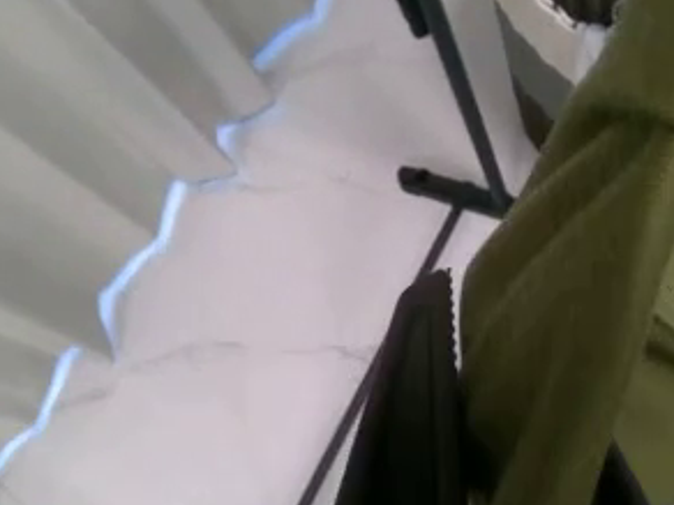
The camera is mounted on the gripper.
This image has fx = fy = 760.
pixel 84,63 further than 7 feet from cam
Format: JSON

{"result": false}

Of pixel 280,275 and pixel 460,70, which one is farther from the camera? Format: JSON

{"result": "pixel 280,275"}

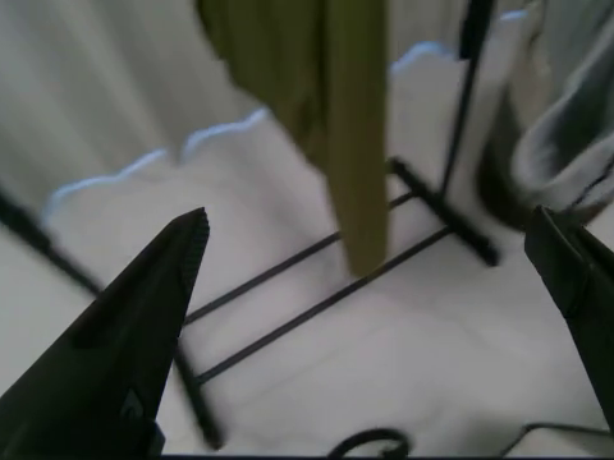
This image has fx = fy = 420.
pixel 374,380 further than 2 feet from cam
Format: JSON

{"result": true}

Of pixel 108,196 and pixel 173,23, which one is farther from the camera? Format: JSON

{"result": "pixel 108,196"}

